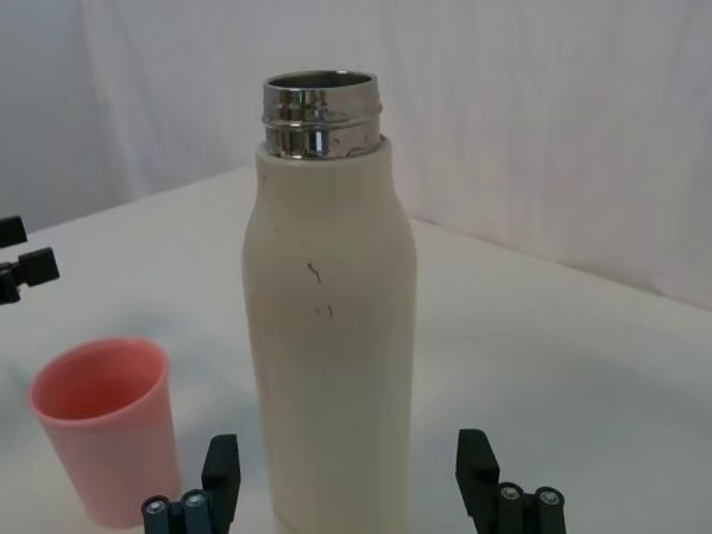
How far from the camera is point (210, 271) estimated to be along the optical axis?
545mm

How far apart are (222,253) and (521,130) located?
0.321 metres

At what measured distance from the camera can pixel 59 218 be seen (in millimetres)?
987

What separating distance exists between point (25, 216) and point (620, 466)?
0.985 m

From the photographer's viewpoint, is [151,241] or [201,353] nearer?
[201,353]

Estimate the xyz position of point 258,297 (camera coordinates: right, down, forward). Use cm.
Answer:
(-3.4, 1.1, 19.3)

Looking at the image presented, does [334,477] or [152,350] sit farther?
[152,350]

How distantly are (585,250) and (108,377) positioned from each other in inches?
16.68

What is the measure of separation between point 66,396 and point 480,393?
0.259 meters

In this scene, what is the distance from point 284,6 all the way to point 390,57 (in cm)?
16.1

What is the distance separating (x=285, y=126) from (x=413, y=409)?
24.7 centimetres

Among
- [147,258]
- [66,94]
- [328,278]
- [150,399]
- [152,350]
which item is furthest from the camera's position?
[66,94]

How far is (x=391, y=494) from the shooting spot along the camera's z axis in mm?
244

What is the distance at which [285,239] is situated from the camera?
181 mm

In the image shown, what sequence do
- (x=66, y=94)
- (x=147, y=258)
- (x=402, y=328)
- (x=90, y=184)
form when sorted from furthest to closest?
(x=90, y=184) > (x=66, y=94) > (x=147, y=258) > (x=402, y=328)

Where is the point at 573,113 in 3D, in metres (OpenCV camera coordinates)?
(0.184, -0.131, 0.477)

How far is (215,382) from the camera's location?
0.392m

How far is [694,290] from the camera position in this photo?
470 millimetres

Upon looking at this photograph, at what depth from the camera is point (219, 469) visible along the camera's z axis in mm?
152

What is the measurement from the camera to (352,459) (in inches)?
8.67

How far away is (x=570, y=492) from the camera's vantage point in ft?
1.006

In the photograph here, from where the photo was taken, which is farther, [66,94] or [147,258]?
[66,94]

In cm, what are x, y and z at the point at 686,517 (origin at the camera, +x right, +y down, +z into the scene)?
(17.2, 13.1, 29.2)
